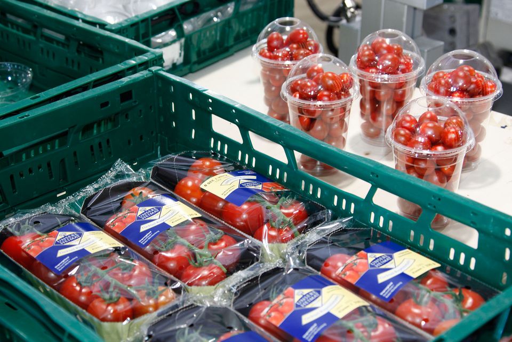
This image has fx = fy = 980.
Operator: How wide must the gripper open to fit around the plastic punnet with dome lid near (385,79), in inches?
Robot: 3.6 inches.
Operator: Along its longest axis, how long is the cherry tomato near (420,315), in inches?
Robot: 1.8 inches.
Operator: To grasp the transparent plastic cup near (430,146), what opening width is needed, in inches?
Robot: 4.1 inches.
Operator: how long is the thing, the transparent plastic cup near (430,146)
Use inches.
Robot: 6.2 inches.
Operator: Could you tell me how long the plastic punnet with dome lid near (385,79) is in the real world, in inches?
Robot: 6.3 inches.
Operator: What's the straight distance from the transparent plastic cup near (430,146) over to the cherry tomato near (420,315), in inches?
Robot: 11.0 inches.
